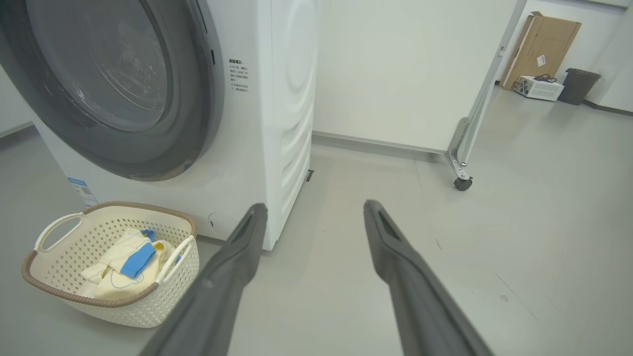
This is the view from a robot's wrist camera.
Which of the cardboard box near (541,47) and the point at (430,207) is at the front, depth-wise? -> The nearer one is the point at (430,207).
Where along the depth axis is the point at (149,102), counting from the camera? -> 49.6 centimeters from the camera.
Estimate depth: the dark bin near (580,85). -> The depth is 236.6 centimeters.
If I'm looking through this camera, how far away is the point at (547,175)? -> Around 109.4 centimeters.
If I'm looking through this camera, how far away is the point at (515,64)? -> That's 246.4 centimeters.
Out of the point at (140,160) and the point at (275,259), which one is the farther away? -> That's the point at (275,259).
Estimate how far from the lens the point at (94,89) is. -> About 49.7 centimeters.
